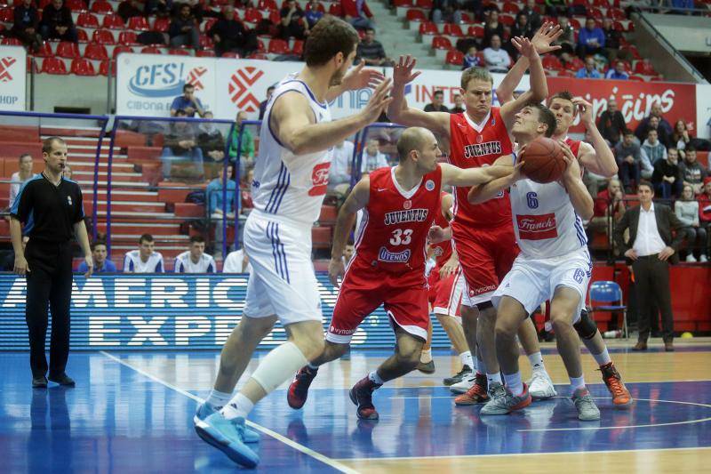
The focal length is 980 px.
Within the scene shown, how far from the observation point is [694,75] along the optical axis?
23.3 meters

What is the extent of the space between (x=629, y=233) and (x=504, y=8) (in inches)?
447

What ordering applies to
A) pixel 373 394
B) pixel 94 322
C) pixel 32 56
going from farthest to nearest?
pixel 32 56
pixel 94 322
pixel 373 394

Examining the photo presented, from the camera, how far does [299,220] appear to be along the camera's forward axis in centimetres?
520

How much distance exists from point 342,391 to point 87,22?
13.5 metres

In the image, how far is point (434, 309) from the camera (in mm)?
9500

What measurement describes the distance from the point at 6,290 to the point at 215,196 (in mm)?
2920

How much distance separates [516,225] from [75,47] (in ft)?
44.0

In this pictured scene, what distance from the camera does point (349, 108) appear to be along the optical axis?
56.6 feet

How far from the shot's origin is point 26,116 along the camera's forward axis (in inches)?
480

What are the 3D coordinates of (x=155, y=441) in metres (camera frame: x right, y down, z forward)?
(-1.14, 1.17, 5.59)

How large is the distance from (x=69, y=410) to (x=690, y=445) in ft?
13.6

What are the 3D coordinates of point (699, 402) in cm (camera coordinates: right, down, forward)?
(260, 125, 740)

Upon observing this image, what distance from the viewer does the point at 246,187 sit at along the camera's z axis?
1336cm

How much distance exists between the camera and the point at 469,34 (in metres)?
22.8

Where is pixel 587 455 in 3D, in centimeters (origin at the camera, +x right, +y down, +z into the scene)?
(121, 114, 512)

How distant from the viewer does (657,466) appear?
4844mm

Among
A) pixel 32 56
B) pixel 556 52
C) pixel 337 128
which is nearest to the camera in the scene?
pixel 337 128

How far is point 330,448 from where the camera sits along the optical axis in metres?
5.37

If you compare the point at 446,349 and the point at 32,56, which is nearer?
the point at 446,349

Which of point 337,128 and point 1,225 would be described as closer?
point 337,128

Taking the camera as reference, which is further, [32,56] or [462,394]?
[32,56]

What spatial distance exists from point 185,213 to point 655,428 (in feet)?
26.9
